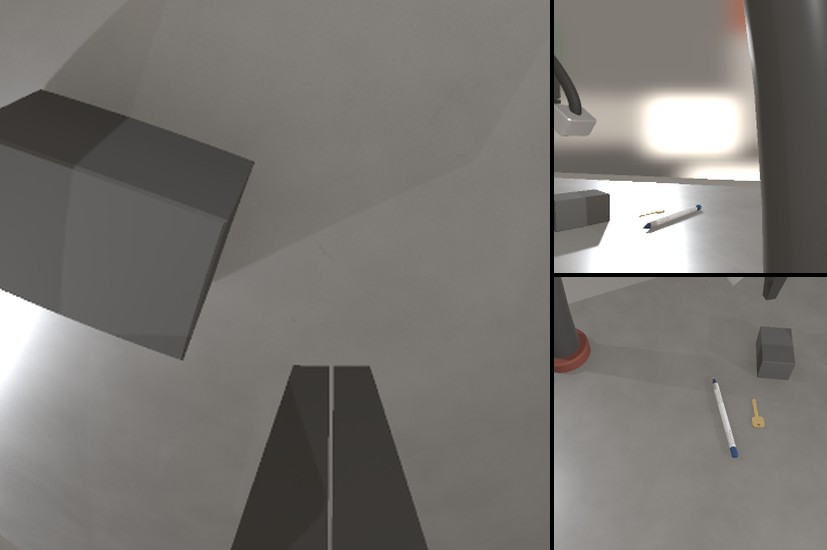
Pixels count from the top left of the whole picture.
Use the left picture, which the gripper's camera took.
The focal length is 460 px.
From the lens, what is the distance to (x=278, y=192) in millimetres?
149

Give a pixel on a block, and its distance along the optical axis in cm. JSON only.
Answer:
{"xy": [97, 216], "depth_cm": 11.2}

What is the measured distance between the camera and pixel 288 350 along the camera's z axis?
189mm

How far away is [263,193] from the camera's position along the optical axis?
15.0cm

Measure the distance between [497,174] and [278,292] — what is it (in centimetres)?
8.9

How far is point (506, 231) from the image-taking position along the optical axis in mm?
146

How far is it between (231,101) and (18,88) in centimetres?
7.8

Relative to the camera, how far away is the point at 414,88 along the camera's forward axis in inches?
4.87

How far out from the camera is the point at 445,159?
13.5cm

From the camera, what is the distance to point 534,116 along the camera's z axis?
4.78 inches

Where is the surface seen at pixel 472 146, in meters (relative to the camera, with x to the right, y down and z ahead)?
(0.061, -0.041, 0.131)

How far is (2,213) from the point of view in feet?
0.378

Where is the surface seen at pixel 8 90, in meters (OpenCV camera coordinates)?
(-0.096, -0.065, 0.136)
